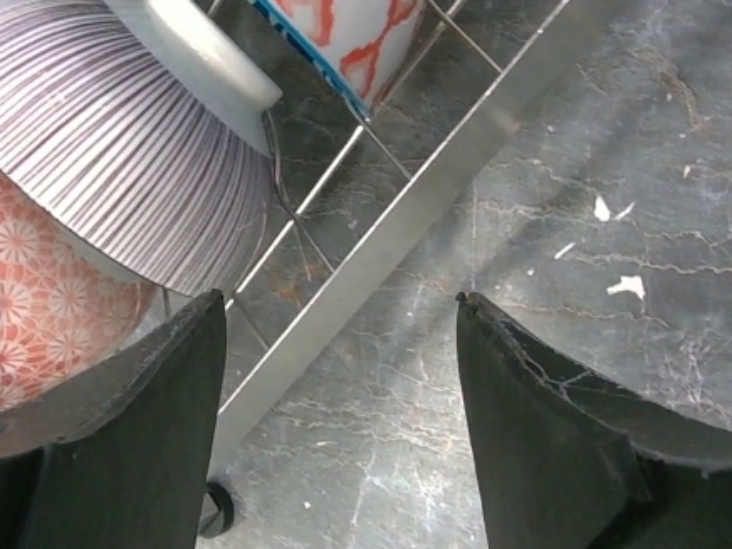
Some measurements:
Prompt: I want to know how far the surface at (511, 140) is from the camera. Give it in m. Answer in JSON.
Response: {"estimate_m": 0.221}

Prompt: Taking depth into account, what's the distance between the surface at (425, 239) and the surface at (383, 524)? Give it in m. Answer in JSON.
Response: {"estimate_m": 0.110}

Prompt: Camera-to-surface at (383, 524) range? Give it in m. Answer in JSON.
Response: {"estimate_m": 0.254}

